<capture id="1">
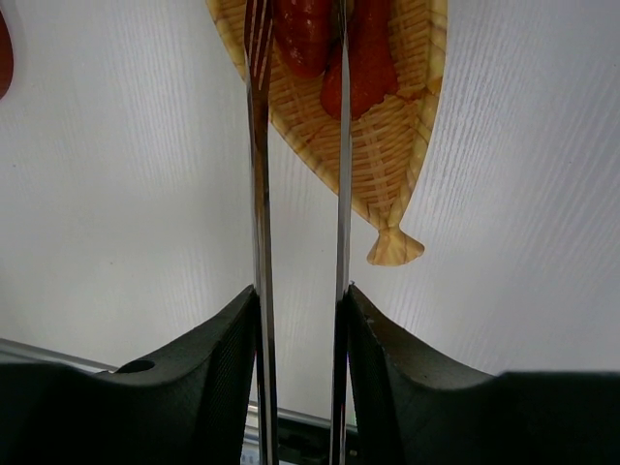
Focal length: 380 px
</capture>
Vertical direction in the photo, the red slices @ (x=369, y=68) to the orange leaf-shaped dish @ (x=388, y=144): down.
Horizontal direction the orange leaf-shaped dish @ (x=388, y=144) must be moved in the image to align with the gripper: left.
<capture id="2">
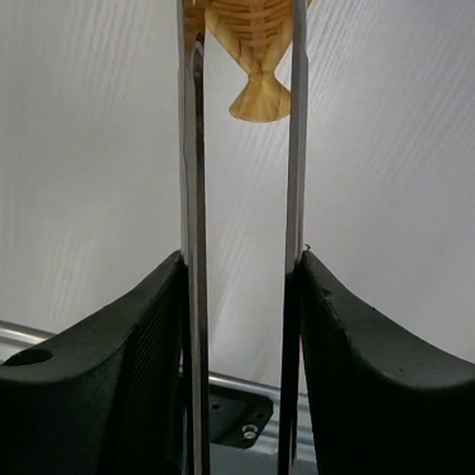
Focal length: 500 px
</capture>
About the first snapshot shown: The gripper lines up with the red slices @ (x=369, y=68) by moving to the right.
